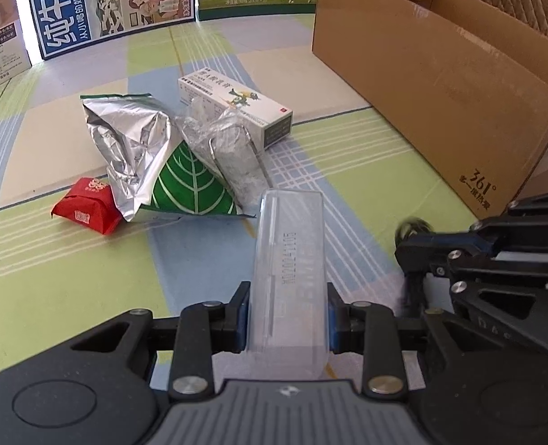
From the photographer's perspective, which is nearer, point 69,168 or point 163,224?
point 163,224

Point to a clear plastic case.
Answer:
(291, 255)

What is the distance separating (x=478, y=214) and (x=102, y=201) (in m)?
0.29

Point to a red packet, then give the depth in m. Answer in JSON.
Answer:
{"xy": [87, 210], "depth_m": 0.219}

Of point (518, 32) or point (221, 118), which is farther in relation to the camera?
point (518, 32)

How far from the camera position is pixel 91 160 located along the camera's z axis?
27.1cm

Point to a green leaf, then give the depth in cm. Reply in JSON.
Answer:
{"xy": [138, 152], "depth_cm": 23.3}

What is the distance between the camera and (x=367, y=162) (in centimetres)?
28.2

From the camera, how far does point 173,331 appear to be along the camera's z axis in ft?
0.31

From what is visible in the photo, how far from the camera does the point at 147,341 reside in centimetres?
8.7

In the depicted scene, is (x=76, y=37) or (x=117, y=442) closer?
(x=117, y=442)

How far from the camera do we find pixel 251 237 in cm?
22.8

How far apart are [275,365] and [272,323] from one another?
1.6 cm

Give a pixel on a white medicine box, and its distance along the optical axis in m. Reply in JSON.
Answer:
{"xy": [239, 104], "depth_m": 0.284}

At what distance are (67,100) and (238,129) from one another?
10.92 inches

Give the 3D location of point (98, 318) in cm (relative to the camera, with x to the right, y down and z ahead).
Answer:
(-11.0, 6.1, 18.3)

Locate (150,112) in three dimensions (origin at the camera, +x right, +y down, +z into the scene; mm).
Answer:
(-96, -83, 235)

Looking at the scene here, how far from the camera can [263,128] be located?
10.45 inches

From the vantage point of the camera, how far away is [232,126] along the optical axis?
21.2 centimetres

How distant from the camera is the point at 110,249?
0.22 m

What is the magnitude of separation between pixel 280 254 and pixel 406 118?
0.23 meters
